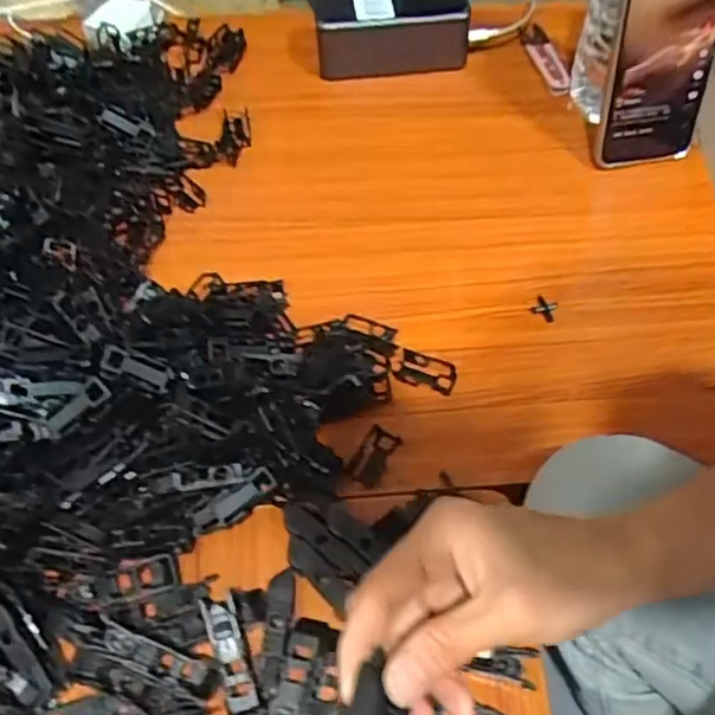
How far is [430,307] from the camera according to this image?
494 millimetres

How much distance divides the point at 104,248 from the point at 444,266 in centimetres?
23.3

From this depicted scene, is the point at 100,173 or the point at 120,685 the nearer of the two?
the point at 120,685

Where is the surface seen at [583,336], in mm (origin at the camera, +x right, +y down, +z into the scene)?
(154, -14, 473)

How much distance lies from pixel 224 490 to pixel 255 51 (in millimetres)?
442

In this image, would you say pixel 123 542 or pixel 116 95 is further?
pixel 116 95

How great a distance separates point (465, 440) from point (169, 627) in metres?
0.20

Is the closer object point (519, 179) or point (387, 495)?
point (387, 495)

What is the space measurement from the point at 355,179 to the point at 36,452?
30.7 cm

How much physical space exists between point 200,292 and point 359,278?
111 mm

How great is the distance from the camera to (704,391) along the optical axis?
44.5cm

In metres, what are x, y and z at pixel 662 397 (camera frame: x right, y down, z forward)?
(0.200, 0.026, 0.446)

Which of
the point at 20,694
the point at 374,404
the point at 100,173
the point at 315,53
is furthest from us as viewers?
the point at 315,53

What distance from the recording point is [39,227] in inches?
19.40

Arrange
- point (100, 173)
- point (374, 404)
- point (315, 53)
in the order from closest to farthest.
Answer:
point (374, 404), point (100, 173), point (315, 53)

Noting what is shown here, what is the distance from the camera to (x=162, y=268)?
52.0 centimetres

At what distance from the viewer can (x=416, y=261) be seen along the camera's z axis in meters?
0.52

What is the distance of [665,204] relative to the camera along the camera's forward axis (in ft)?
1.77

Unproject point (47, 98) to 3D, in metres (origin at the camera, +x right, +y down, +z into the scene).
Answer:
(-0.219, -0.181, 0.547)

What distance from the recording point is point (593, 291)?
0.49 meters

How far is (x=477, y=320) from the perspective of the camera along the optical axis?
19.18 inches

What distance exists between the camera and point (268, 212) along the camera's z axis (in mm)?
553

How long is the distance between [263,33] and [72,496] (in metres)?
0.48
